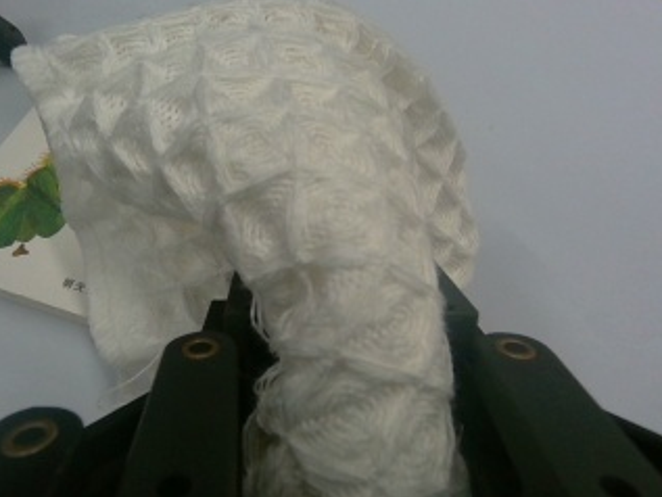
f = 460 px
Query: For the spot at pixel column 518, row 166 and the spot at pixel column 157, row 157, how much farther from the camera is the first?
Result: Approximately 0.141 metres.
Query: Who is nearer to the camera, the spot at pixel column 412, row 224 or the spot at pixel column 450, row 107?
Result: The spot at pixel column 412, row 224.
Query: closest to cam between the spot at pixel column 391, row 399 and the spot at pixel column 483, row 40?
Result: The spot at pixel column 391, row 399.
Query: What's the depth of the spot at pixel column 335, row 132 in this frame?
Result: Approximately 0.078 metres.
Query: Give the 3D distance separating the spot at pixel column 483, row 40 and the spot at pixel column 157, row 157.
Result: Approximately 0.247 metres.
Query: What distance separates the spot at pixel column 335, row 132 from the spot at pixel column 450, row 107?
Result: Approximately 0.183 metres.
